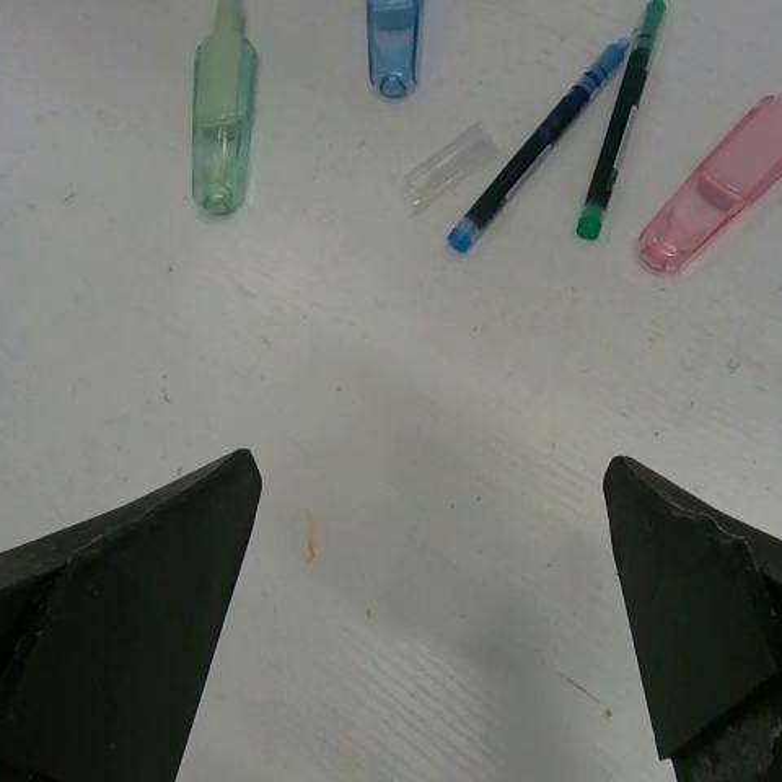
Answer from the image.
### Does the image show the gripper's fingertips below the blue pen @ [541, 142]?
yes

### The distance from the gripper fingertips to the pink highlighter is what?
7.7 inches

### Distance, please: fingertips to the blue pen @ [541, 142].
6.7 inches

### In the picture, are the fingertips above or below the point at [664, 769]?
above

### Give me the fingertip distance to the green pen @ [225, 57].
9.4 inches

